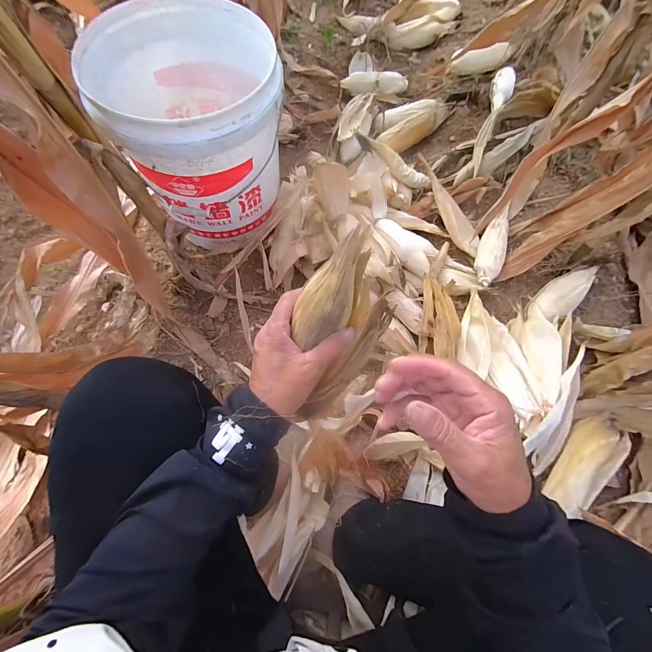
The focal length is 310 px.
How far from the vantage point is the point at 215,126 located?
1.443 feet

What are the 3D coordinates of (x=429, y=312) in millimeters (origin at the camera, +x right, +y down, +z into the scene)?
(191, -25, 584)

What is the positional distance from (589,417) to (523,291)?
0.29 metres

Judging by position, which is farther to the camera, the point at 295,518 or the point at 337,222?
the point at 337,222

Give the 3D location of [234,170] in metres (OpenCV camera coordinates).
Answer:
(-0.163, -0.273, 0.536)

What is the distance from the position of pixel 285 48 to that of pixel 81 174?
35.86 inches

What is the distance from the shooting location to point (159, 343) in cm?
65.0

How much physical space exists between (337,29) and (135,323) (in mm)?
1221

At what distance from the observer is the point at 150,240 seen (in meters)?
0.78

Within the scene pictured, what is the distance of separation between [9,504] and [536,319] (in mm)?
998

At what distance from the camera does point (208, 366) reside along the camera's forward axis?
0.67 metres

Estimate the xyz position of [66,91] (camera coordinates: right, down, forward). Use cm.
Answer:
(-31.3, -28.3, 35.7)

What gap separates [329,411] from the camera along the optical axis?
2.052ft

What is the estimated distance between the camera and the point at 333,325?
11.09 inches

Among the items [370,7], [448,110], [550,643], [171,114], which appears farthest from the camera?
[370,7]

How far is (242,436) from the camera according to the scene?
0.868 feet

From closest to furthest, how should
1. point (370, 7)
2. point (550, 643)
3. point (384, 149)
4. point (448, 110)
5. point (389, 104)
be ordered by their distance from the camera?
point (550, 643), point (384, 149), point (448, 110), point (389, 104), point (370, 7)

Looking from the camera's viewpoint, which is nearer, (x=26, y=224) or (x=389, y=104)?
(x=26, y=224)

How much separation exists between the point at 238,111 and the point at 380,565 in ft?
2.37

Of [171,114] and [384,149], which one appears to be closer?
[171,114]

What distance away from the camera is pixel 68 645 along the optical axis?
7.06 inches

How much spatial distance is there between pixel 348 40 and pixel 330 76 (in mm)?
226

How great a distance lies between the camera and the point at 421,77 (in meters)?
1.00
